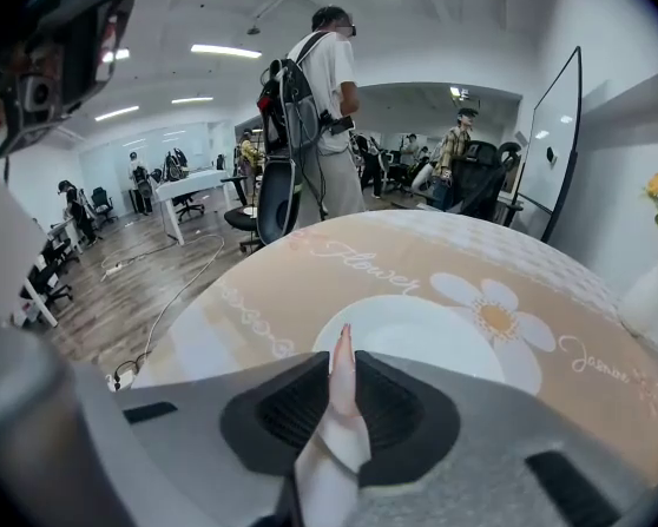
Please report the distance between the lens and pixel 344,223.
The camera is 37.9 cm from pixel 344,223.
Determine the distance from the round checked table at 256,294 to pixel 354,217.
Best guess: 29.2 cm.
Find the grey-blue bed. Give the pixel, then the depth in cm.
This photo doesn't show any grey-blue bed.
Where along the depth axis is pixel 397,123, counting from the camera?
Somewhere near 386.3 cm.
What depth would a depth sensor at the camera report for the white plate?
Maybe 15.4 cm.
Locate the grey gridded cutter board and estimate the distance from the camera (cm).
I don't see any grey gridded cutter board in this image.
